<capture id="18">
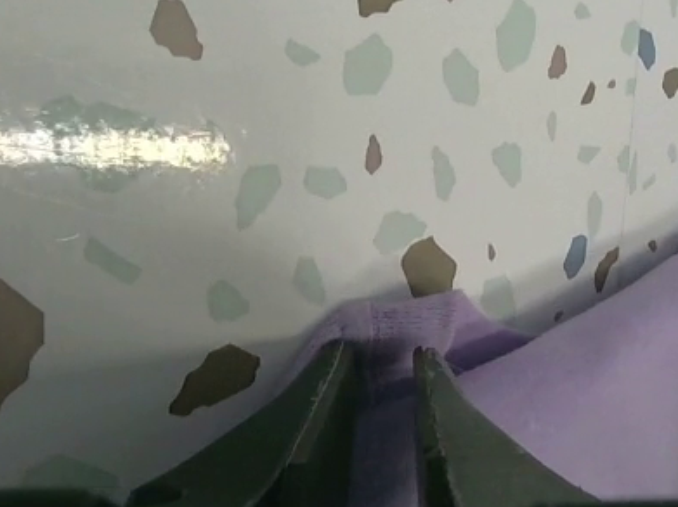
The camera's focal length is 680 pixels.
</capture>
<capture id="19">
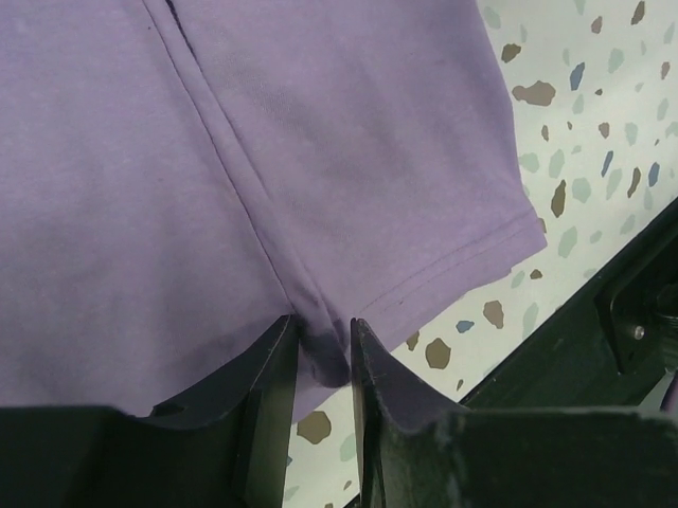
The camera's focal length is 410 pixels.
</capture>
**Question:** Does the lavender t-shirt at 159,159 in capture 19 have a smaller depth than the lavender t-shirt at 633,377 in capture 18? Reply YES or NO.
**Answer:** YES.

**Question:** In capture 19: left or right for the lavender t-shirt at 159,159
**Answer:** left

